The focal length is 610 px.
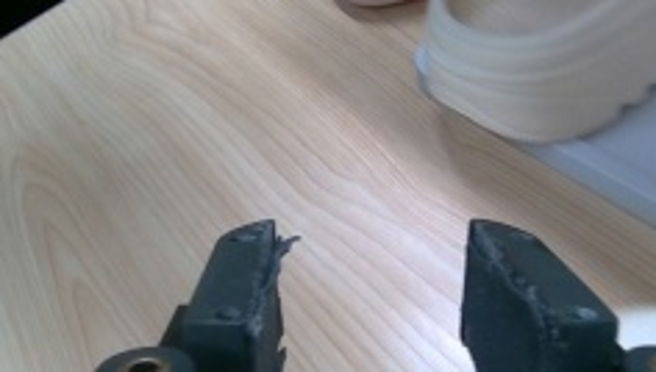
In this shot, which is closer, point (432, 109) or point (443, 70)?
point (443, 70)

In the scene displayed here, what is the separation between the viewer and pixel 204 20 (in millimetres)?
399

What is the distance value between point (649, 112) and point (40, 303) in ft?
0.925

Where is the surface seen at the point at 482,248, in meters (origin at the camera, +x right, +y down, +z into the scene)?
(0.025, 0.010, 0.096)

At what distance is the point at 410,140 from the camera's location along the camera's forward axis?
0.286 metres

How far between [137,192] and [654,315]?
239mm

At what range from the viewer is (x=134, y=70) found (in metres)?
0.383

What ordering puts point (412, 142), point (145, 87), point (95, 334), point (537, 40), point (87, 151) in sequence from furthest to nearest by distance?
point (145, 87) → point (87, 151) → point (412, 142) → point (95, 334) → point (537, 40)

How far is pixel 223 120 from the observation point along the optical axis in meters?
0.330

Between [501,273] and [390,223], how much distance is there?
17.0cm

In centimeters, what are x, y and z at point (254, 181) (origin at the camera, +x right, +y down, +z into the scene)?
(-3.6, -0.2, 29.4)

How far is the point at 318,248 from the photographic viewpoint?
25.9cm

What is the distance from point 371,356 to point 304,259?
0.180ft

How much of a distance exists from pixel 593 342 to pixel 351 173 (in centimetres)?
21.2

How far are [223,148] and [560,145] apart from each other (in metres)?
0.163

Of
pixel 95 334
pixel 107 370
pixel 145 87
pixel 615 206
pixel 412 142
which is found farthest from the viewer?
pixel 145 87

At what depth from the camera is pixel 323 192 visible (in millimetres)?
279

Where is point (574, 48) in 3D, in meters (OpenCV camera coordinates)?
(0.086, -0.048, 0.217)

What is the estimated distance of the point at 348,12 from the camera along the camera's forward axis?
363 millimetres

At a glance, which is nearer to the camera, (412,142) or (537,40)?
(537,40)

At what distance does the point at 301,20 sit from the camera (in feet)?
1.213

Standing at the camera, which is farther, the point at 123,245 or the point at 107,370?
the point at 123,245

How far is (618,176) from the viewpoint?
233mm
